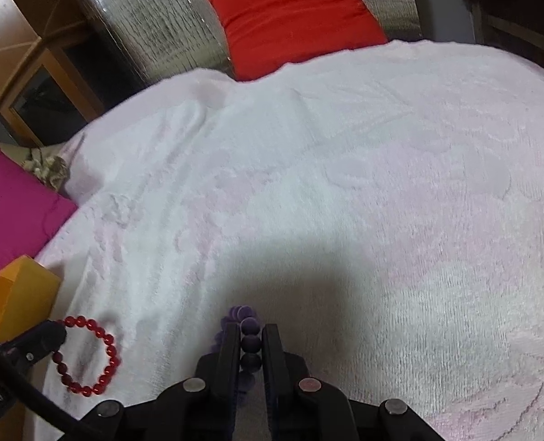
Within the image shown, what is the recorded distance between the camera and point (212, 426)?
59 mm

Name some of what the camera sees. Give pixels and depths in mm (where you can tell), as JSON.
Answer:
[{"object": "purple bead bracelet", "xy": [248, 338]}, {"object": "white towel", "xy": [333, 210], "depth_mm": 188}]

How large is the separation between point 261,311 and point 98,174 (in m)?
0.555

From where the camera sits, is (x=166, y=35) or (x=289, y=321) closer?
(x=289, y=321)

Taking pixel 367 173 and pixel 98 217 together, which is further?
pixel 98 217

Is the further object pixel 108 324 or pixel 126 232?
pixel 126 232

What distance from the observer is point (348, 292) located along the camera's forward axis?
0.147 m

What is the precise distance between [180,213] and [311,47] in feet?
1.789

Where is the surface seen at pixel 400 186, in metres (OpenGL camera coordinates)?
(0.090, 0.026, -0.182)

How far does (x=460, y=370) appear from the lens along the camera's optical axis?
0.313 ft

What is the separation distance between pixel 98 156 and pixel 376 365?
2.072 ft

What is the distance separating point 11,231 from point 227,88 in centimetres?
52.6

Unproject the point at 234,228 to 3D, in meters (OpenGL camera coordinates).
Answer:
(-0.029, -0.006, -0.215)

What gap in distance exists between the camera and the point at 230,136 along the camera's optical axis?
1.150ft

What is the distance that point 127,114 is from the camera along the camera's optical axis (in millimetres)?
536

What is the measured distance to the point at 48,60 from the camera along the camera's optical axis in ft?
1.849

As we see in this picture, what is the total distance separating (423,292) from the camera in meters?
0.130

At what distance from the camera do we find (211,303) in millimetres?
177
